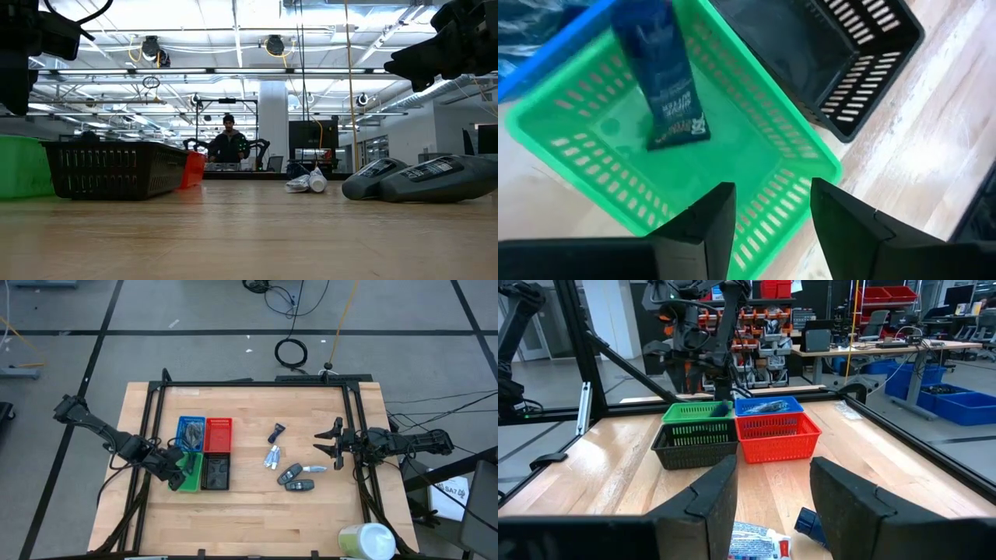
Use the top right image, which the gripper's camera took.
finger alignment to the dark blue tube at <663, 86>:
6 centimetres left, then 4 centimetres up
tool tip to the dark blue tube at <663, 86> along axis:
5 centimetres
